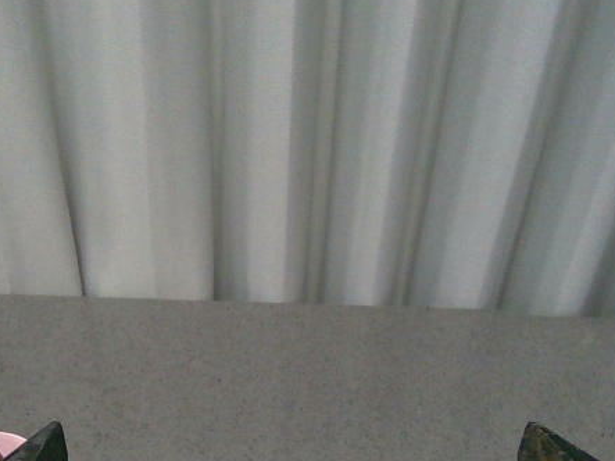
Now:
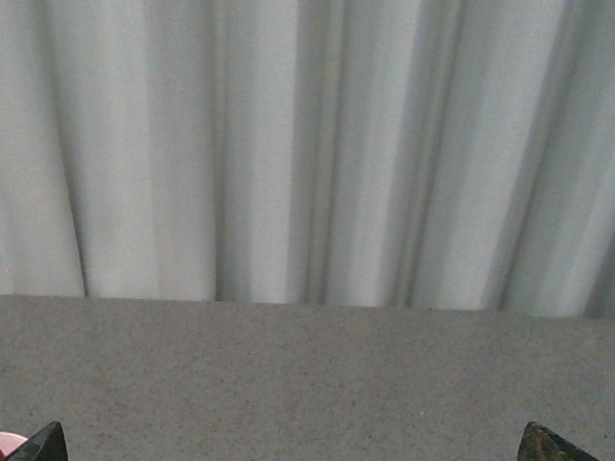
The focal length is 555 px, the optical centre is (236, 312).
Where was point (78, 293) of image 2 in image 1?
[75, 293]
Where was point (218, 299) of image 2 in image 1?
[216, 298]
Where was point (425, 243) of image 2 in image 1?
[423, 242]
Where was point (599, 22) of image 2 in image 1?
[595, 21]
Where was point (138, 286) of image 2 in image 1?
[135, 286]
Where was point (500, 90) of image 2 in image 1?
[497, 89]
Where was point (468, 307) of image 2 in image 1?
[466, 306]
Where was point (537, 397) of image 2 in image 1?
[535, 396]
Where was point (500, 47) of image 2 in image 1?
[497, 46]
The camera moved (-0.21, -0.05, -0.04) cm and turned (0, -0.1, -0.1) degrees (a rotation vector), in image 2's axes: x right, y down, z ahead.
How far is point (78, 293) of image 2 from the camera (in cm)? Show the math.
Match in image 1: (75, 293)
Lens distortion: small
Corrected for the turn = (75, 293) rotated by (0, 0.1, 0.1) degrees = (76, 293)
Parallax in x = 76 - 78 = -2 px, too small to triangulate
Depth by eye ≈ 73.7 cm
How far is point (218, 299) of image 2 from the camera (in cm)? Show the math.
Match in image 1: (216, 298)
Lens distortion: small
Corrected for the turn = (216, 298) rotated by (0, 0.1, 0.1) degrees = (217, 298)
Parallax in x = 217 - 218 = -1 px, too small to triangulate
Depth by eye ≈ 75.9 cm
